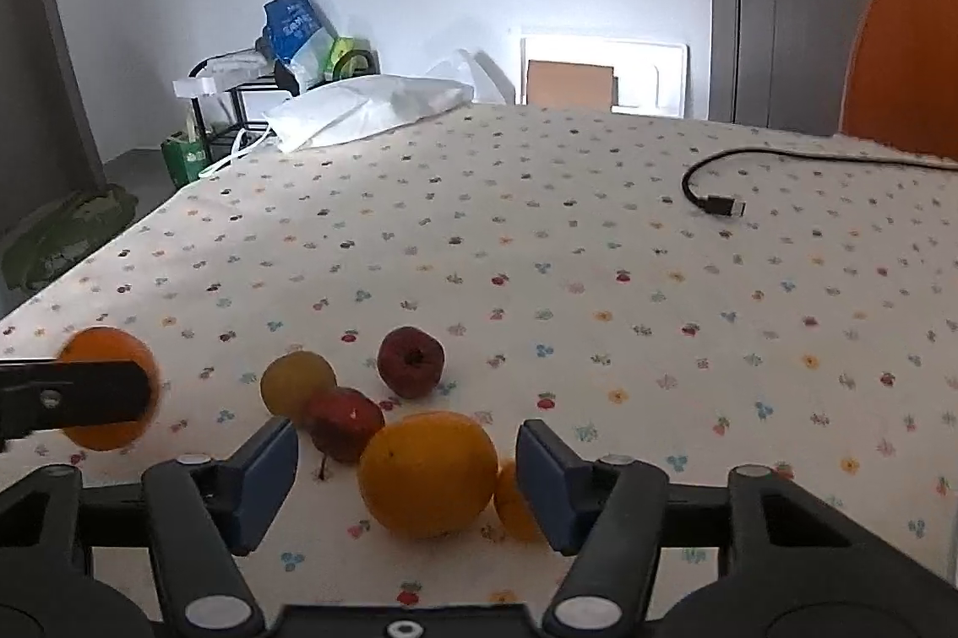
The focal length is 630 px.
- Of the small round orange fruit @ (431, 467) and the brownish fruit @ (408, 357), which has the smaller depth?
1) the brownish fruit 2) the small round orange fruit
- 2
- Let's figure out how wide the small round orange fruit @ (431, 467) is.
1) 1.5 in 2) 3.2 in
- 1
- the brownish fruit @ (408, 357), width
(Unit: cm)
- 2.4 cm.
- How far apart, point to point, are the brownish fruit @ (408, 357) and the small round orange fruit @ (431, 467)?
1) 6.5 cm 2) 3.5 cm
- 1
